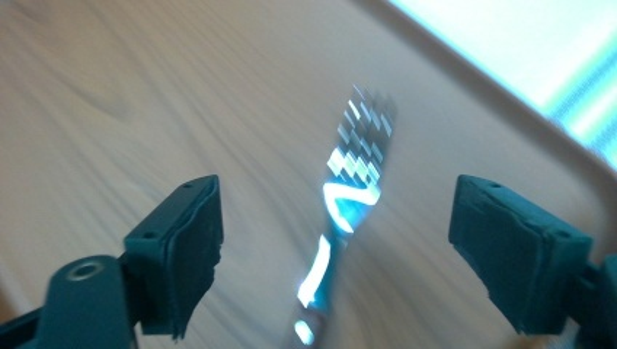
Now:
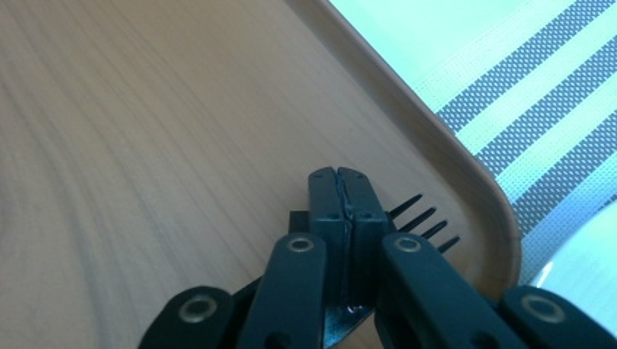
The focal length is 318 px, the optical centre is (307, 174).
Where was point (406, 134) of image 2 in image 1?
[520, 129]
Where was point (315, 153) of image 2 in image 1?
[448, 154]
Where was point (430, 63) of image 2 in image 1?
[529, 67]
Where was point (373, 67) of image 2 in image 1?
[485, 80]
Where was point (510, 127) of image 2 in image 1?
[610, 110]
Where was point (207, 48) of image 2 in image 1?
[349, 85]
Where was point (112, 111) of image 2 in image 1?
[291, 143]
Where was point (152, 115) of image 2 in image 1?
[320, 142]
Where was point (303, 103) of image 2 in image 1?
[432, 117]
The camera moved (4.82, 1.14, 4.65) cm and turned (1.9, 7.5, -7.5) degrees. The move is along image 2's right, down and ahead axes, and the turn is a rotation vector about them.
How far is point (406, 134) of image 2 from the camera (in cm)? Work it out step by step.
Match in image 1: (520, 129)
Lens distortion: small
Corrected for the turn = (520, 129) rotated by (-1.9, -7.5, 7.5) degrees = (467, 166)
Disparity in x = 467 - 406 = 61 px
Pixels from centre = 467 - 307 = 160 px
Depth = (focal length * move right - pixels from centre * move ahead) / disparity = (318 * 4.82 - 160 * 4.65) / 61 = (1532.76 - 744) / 61 = 788.76 / 61 = 12.9 cm
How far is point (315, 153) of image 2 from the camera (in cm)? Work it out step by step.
Match in image 1: (448, 154)
Lens distortion: small
Corrected for the turn = (448, 154) rotated by (-1.9, -7.5, 7.5) degrees = (401, 180)
Disparity in x = 401 - 315 = 86 px
Pixels from centre = 401 - 307 = 94 px
Depth = (focal length * move right - pixels from centre * move ahead) / disparity = (318 * 4.82 - 94 * 4.65) / 86 = (1532.76 - 437.1) / 86 = 1095.66 / 86 = 12.7 cm
